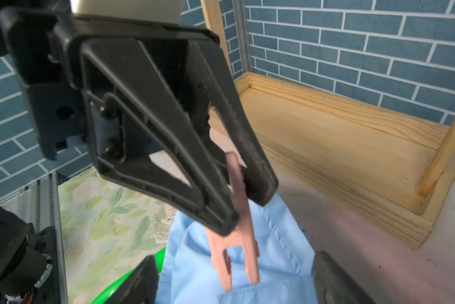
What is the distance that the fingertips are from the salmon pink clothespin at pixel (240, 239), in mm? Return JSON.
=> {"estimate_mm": 11}
